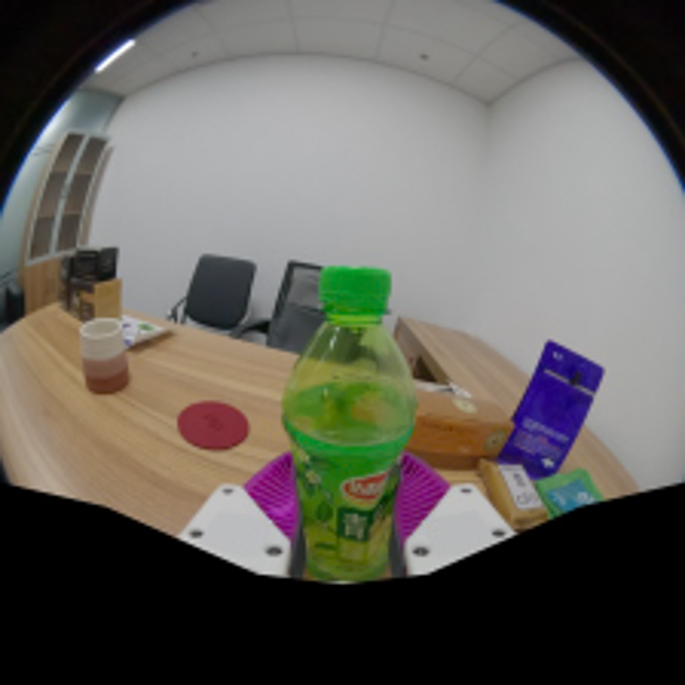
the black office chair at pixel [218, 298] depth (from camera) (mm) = 1286
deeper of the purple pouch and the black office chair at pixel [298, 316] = black office chair
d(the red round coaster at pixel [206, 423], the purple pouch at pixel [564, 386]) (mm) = 473
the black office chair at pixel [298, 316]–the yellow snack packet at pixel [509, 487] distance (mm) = 952
